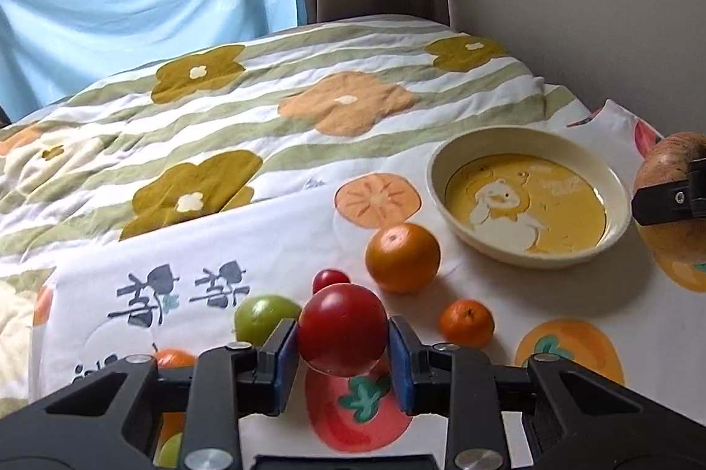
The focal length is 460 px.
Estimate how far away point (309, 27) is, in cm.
131.3
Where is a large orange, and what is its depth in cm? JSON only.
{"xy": [402, 258], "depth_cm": 34.0}
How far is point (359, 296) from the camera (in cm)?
14.3
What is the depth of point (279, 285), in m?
0.379
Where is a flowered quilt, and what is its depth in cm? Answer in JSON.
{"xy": [228, 119], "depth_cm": 95.8}
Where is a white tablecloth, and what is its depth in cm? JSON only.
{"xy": [627, 292], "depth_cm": 33.5}
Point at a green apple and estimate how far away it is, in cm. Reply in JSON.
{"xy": [261, 318], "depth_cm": 29.4}
